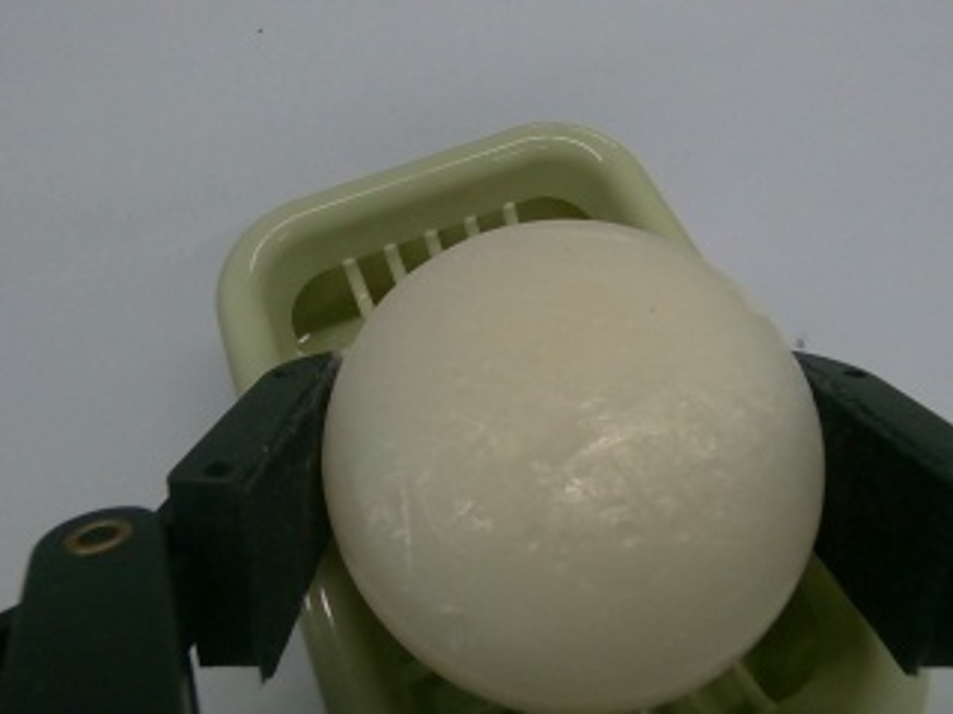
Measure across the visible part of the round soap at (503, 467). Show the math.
Actual span ≈ 6.1 cm
Edges: (326, 467), (820, 467)
Span in the image = 820 - 326 = 494 px
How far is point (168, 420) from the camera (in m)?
0.140
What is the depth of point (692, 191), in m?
0.162
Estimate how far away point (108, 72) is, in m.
0.180
